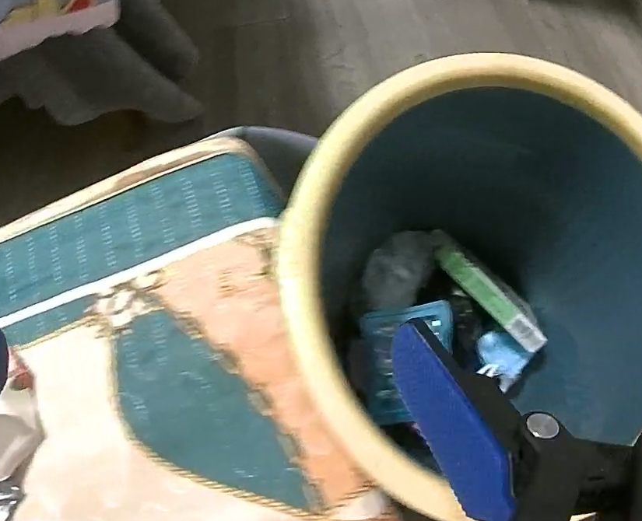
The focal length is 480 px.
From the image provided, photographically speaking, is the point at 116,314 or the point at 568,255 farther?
the point at 568,255

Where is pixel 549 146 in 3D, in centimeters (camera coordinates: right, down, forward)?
(16.5, -7.2, 30.4)

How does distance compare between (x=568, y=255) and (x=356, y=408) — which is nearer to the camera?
(x=356, y=408)

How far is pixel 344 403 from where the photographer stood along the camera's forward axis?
206 millimetres

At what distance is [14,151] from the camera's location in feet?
1.961

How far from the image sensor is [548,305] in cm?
42.0

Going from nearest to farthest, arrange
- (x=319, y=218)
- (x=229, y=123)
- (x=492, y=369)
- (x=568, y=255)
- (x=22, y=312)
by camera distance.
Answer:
(x=319, y=218)
(x=22, y=312)
(x=568, y=255)
(x=492, y=369)
(x=229, y=123)

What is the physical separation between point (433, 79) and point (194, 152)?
0.157 meters

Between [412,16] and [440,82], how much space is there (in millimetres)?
456

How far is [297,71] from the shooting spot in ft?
2.016

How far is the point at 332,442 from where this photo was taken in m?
0.225

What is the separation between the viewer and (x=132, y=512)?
218 millimetres

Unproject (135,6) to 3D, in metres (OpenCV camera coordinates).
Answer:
(-0.177, -0.255, 0.405)

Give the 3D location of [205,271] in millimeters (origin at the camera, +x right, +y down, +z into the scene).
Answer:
(-64, 7, 262)

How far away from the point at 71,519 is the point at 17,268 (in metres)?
0.168

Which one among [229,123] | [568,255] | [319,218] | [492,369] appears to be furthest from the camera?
[229,123]

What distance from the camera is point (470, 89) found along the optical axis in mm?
276

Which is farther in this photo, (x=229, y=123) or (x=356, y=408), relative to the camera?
(x=229, y=123)

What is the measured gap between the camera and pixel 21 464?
22.6 centimetres

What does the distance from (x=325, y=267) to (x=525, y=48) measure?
56.1 centimetres

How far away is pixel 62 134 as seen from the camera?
0.604 meters

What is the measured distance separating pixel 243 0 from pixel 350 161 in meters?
0.572

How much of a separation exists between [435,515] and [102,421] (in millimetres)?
180
